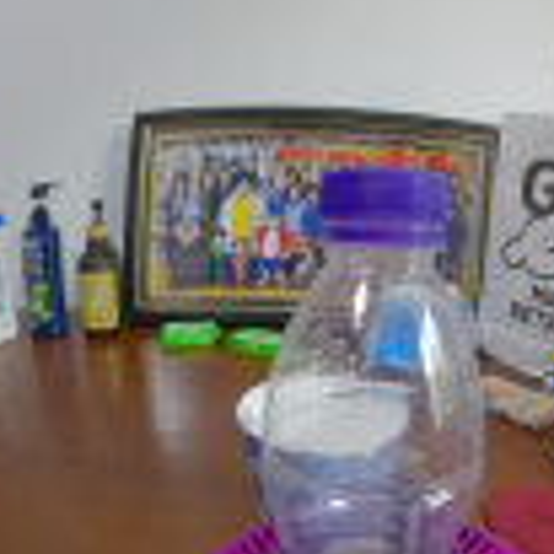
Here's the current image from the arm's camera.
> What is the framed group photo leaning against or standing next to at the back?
The pale wall
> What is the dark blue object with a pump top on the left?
It is a pump bottle.
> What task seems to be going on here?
Unclear, perhaps handling a bottle
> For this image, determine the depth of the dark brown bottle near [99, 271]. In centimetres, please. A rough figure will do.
about 67 cm
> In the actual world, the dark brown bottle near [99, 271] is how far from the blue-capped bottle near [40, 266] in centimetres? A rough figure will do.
about 10 cm
